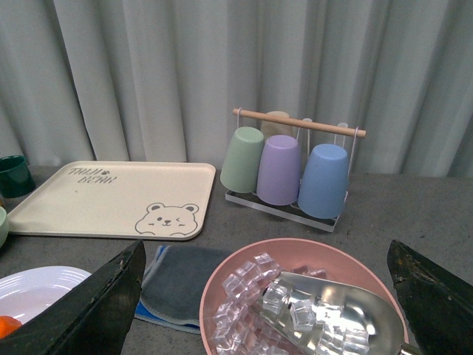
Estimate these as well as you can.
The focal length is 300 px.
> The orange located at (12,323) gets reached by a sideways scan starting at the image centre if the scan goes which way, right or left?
left
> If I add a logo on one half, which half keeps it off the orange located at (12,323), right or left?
right
